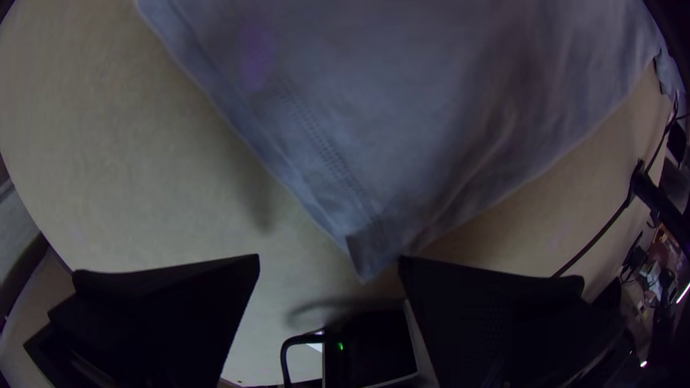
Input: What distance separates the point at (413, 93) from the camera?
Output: 9 cm.
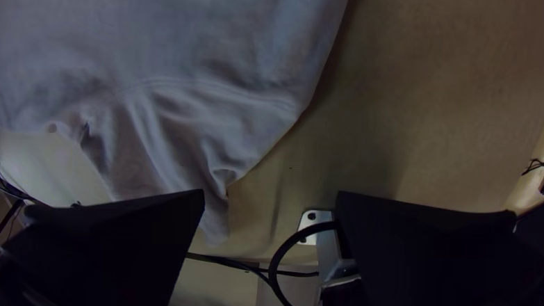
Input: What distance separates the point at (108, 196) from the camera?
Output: 22 cm.
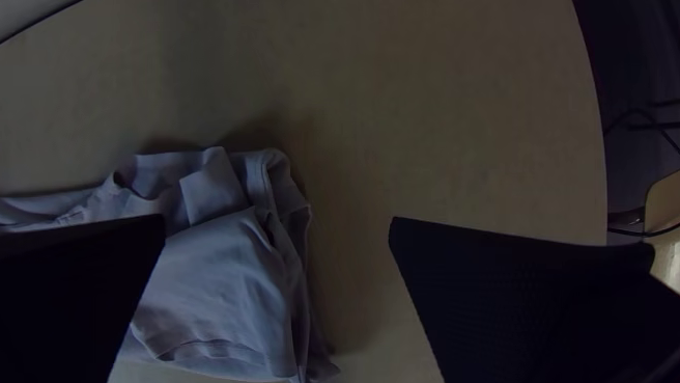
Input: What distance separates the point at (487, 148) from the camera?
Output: 28 cm.
